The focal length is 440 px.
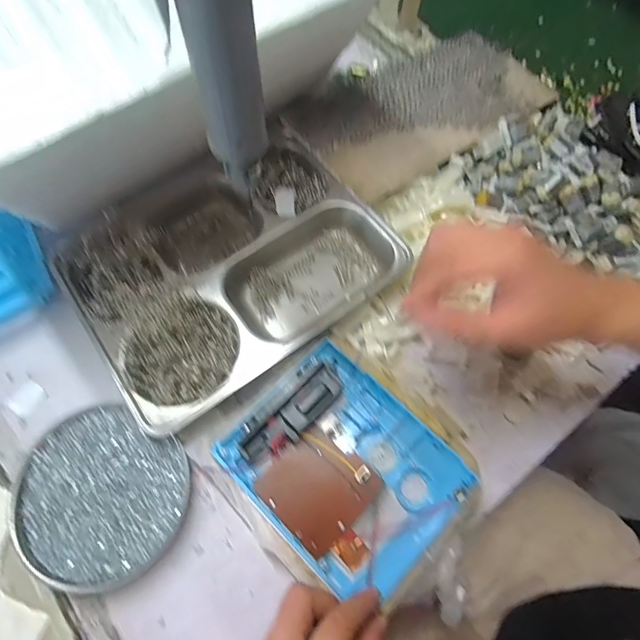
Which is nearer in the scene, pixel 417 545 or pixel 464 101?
pixel 417 545

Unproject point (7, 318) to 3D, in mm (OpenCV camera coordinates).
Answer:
(-301, -1, 421)

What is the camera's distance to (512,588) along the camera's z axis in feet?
1.28

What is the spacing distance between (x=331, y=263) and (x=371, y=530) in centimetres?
24.9

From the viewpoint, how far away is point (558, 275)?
0.861 feet

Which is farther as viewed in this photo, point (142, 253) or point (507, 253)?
point (142, 253)

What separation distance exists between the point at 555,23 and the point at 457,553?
0.66m

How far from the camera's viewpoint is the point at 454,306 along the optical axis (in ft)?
0.92

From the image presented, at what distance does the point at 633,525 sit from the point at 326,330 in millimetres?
386

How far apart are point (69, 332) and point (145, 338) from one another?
4.05 inches

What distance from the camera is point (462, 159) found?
18.35 inches

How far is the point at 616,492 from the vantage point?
654 millimetres

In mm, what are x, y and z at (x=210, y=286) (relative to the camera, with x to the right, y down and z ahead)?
(-101, -31, 401)

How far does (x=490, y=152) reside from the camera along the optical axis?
18.99 inches

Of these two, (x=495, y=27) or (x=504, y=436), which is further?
(x=495, y=27)

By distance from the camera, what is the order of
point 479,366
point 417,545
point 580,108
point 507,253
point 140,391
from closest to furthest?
point 507,253 < point 417,545 < point 140,391 < point 479,366 < point 580,108

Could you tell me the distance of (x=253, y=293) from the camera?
0.43m

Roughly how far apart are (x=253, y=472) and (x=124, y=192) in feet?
0.94

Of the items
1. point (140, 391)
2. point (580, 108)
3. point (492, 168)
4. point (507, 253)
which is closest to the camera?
point (507, 253)

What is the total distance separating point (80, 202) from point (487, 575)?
1.663 feet

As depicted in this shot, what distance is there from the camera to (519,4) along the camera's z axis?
60.5 centimetres

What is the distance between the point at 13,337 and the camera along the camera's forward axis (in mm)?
419

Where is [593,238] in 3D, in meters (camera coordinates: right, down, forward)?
(0.277, -0.082, 0.441)
